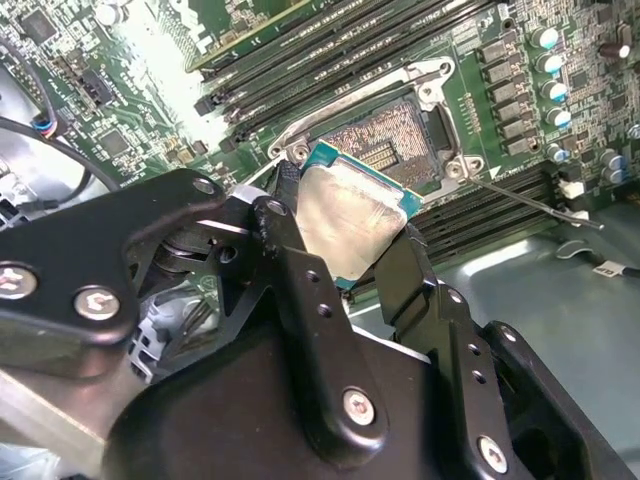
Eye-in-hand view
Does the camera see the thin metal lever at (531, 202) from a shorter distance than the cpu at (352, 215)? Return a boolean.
false
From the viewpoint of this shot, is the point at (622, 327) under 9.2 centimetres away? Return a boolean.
false
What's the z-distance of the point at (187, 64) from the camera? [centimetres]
It's about 18.9 centimetres away.
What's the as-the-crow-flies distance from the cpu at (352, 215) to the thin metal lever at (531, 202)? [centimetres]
It comes to 13.7 centimetres.
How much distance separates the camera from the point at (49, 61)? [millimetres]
The depth is 188 millimetres.
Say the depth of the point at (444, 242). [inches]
I'd estimate 9.6 inches.
